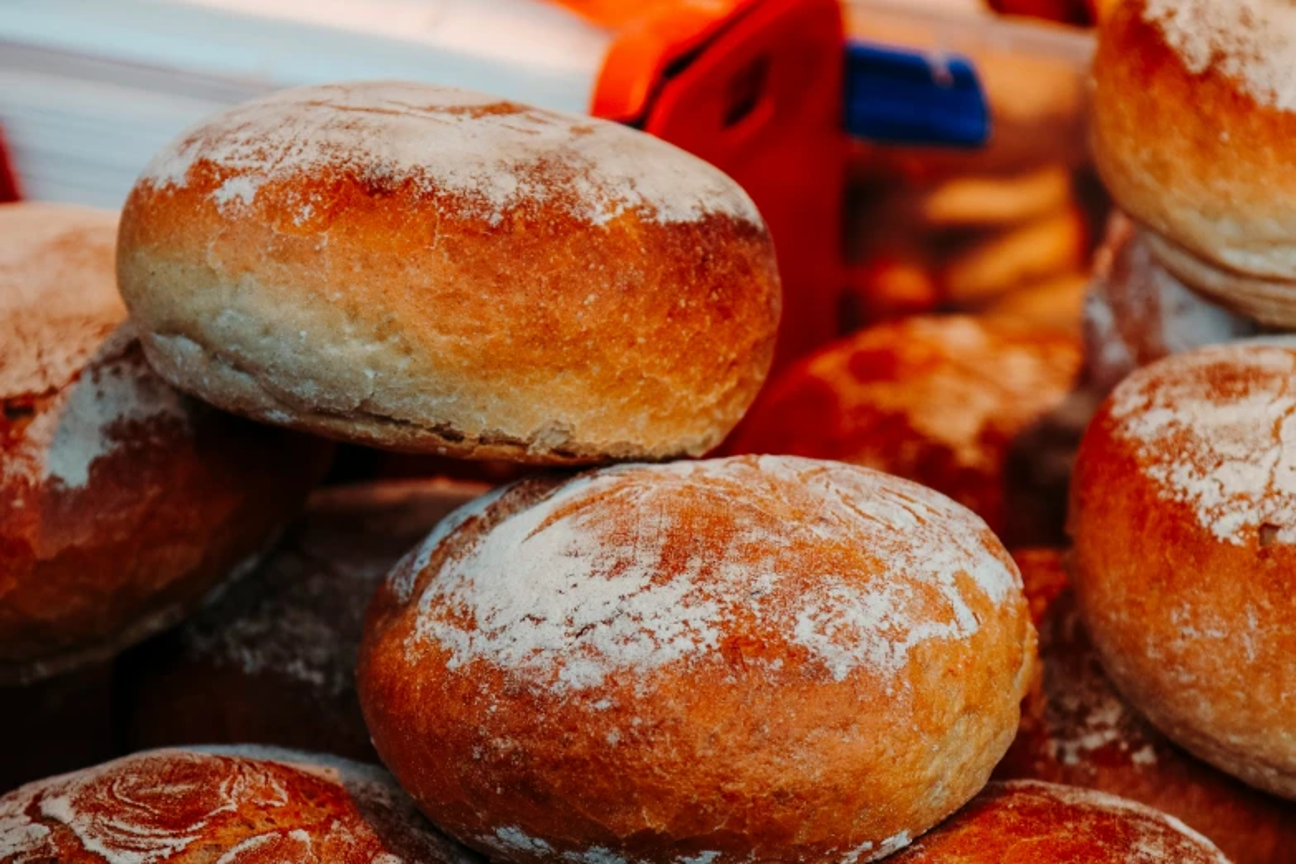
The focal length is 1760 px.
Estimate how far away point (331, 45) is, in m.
0.741
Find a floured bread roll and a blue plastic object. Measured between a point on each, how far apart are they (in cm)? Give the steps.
Floured bread roll: pixel (700, 666), depth ≈ 50.7 cm
Blue plastic object: pixel (914, 98), depth ≈ 96.5 cm
Difference across the image ≈ 28.3 cm
Depth difference = 96.5 - 50.7 = 45.8 cm
Total distance = sqrt(difference across the image^2 + depth difference^2) = sqrt(28.3^2 + 45.8^2) = 53.8 cm
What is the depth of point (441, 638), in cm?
54.3
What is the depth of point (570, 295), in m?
0.544
